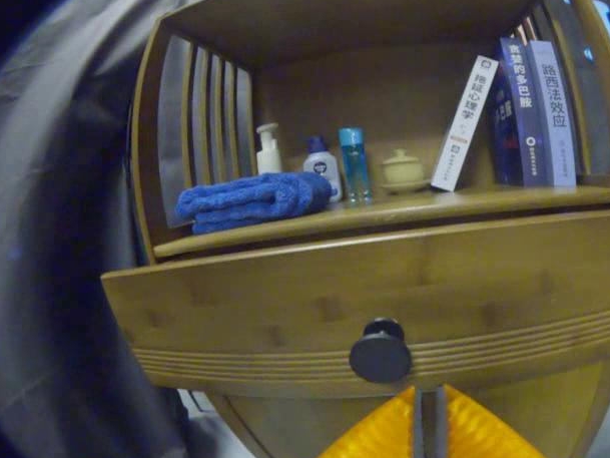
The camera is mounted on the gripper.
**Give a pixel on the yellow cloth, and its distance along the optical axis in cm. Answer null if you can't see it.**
null

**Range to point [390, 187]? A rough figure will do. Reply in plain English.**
Point [390, 187] is at a depth of 52 cm.

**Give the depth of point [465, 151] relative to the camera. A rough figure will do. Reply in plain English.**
From where the picture was taken, point [465, 151] is about 41 cm away.

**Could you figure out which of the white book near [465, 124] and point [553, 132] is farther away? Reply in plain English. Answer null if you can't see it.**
As for the white book near [465, 124] and point [553, 132], the farther away is the white book near [465, 124].

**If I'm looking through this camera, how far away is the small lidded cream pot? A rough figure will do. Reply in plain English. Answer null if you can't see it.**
From where the picture was taken, the small lidded cream pot is about 50 cm away.

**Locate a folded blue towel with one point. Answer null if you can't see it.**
[250, 199]

